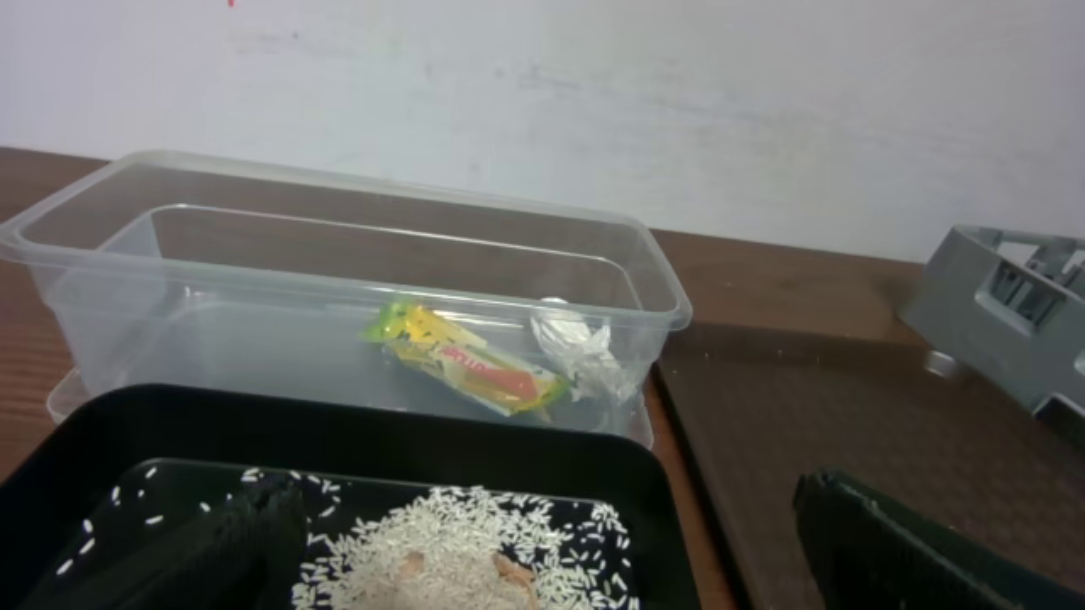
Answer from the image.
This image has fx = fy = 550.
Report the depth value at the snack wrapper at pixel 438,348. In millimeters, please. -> 270 mm.
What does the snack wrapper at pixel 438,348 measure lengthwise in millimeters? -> 101 mm.
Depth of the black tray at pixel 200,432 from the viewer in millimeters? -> 263 mm.
